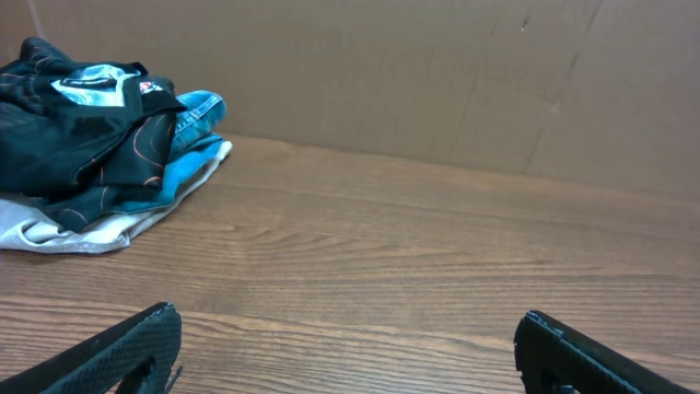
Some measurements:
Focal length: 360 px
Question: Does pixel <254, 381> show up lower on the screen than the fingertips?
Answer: Yes.

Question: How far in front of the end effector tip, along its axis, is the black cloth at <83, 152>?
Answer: The black cloth at <83, 152>: 22.7 centimeters.

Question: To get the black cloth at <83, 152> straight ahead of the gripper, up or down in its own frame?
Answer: Shift down.

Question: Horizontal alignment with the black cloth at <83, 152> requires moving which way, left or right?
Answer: My answer: left.

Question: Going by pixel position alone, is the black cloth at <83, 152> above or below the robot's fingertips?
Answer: In the shot, the black cloth at <83, 152> is above the robot's fingertips.

